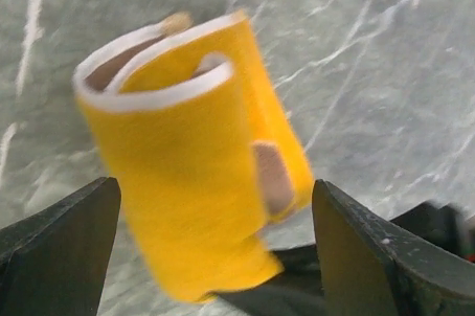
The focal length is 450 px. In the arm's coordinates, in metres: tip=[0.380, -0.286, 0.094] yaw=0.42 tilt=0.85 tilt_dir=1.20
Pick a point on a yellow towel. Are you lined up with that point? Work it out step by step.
Yellow towel: at (202, 153)
Where the gripper would land, going straight down: (151, 150)
Offset right in the image ≈ 0.018 m
Offset up in the image ≈ -0.003 m
Image right, in the arm's axes = (cos(yaw), sin(yaw)) = (cos(0.42), sin(0.42)) = (0.913, 0.408)
Image up, in the arm's axes = (-sin(yaw), cos(yaw)) = (-0.408, 0.913)
Move = offset right × image right + offset up × image up = 0.018 × (0.913, 0.408) + (-0.003) × (-0.408, 0.913) = (0.018, 0.005) m
New position = tip + move = (0.380, -0.286) + (0.018, 0.005) = (0.398, -0.281) m
Distance to move = √(0.018² + 0.005²) = 0.019 m
Lined up (within 0.02 m)? 0.019 < 0.02, so yes
